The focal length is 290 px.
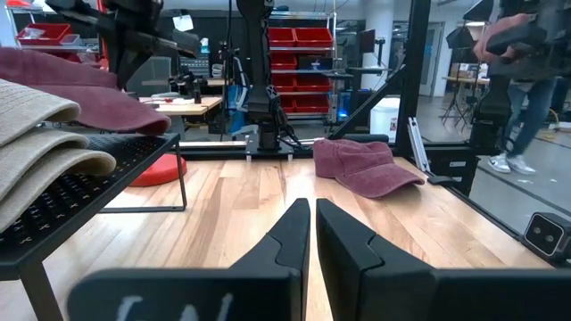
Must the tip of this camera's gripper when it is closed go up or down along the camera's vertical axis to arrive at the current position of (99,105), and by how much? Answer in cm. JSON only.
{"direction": "up", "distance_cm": 8.7}

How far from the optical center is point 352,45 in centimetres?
423.5

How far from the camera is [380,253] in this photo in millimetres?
64

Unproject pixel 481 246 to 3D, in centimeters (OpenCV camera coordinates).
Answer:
(27.7, 11.9, 41.0)

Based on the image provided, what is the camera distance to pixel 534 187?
8.036 ft

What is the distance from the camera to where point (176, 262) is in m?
0.374

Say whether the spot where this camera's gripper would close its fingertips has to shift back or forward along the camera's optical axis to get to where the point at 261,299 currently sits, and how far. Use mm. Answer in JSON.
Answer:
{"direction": "back", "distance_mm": 75}

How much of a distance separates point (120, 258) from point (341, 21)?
14.615ft

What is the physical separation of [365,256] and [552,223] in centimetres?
45.0

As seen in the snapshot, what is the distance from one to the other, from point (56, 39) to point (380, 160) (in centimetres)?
466.4

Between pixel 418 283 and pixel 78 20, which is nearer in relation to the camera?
pixel 418 283

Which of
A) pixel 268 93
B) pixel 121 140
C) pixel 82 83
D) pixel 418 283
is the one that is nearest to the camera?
pixel 418 283

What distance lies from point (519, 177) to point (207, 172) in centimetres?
304.6

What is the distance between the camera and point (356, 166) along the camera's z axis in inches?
23.63

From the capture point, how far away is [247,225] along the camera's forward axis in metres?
0.461

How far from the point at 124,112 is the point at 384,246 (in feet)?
1.240

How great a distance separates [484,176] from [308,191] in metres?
2.733

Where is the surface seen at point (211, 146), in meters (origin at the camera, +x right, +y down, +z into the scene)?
(-0.217, -0.047, 0.813)

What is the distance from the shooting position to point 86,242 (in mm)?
413

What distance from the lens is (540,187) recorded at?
8.038 ft

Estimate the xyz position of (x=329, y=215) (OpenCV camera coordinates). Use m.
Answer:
(0.013, 0.016, 0.087)

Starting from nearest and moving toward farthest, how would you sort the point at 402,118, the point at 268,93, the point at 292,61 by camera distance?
the point at 268,93, the point at 402,118, the point at 292,61

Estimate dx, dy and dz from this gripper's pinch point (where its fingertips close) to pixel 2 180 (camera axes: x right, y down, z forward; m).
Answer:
(-0.177, -0.009, 0.057)

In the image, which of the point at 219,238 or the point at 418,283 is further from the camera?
the point at 219,238

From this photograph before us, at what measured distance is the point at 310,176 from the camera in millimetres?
656

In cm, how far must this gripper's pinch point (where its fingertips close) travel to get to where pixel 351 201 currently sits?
44.4

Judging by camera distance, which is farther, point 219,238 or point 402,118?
point 402,118
